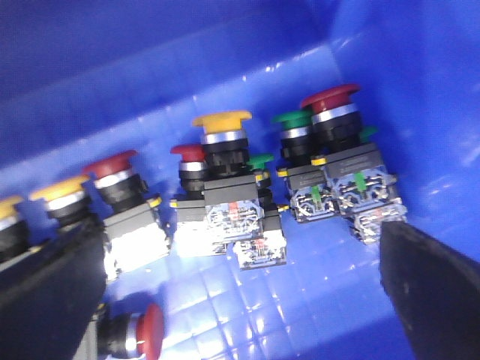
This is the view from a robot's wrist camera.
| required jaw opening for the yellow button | 0.5 inches. |
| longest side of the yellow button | 1.3 inches. |
